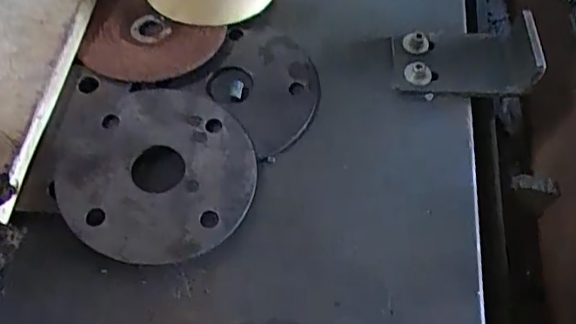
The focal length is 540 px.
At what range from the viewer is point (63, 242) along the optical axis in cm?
27.8

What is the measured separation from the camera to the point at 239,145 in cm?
31.6

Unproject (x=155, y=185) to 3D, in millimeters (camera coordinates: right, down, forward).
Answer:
(-73, 13, 298)

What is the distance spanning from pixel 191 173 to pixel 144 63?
0.279 feet

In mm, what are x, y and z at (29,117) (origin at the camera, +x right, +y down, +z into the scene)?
(-147, -26, 307)

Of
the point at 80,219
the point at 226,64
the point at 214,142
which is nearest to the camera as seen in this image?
the point at 80,219

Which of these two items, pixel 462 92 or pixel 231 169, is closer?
pixel 231 169

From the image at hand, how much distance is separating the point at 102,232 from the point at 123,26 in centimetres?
15.2

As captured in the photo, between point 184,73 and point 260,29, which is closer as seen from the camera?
point 184,73

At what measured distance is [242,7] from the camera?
0.333 m

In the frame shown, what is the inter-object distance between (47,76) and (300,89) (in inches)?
6.05

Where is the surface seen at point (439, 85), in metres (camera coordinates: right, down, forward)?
(0.098, -0.049, 0.347)

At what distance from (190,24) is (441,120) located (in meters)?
0.175

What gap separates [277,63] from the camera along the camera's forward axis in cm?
35.6

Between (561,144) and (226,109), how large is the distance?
24.1cm

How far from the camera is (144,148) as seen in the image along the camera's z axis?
307mm

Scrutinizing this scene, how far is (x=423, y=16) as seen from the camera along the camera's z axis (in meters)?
0.551

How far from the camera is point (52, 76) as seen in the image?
324mm

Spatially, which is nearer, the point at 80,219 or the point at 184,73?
the point at 80,219

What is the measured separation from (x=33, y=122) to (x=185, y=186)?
9.5cm

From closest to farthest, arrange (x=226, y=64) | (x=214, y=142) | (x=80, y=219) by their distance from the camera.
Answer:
(x=80, y=219) → (x=214, y=142) → (x=226, y=64)

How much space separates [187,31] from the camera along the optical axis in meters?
0.357

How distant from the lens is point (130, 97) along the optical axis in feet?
1.071
